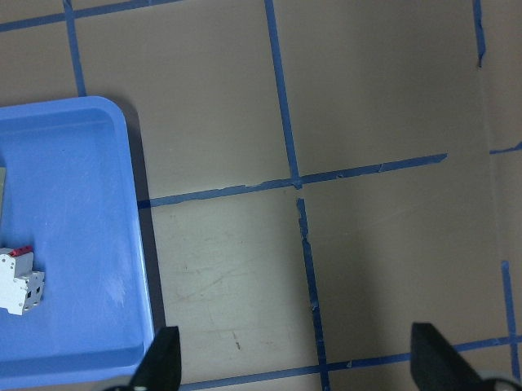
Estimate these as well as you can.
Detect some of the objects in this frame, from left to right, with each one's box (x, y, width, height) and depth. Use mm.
- blue plastic tray: [0, 97, 153, 292], 462 mm
- white toy block: [0, 248, 45, 67], 437 mm

